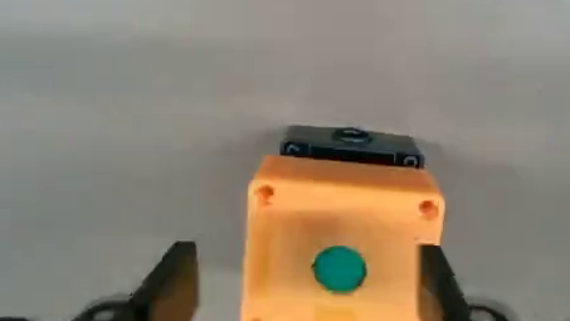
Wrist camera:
<question>Left/right offset of the teal-green round button seen at (340, 267) with respect to the end effector? Roughly is fine. Tell me briefly.</question>
<answer>Looks like 1 cm to the right.</answer>
<question>After going 2 cm forward, am I still short of the orange box seen at (310, 207)?</question>
<answer>yes</answer>
<question>Which vertical way does the arm shift, in its camera's picture, to aim straight at the teal-green round button seen at (340, 267)? Answer in a sentence.</question>
<answer>Go down.</answer>
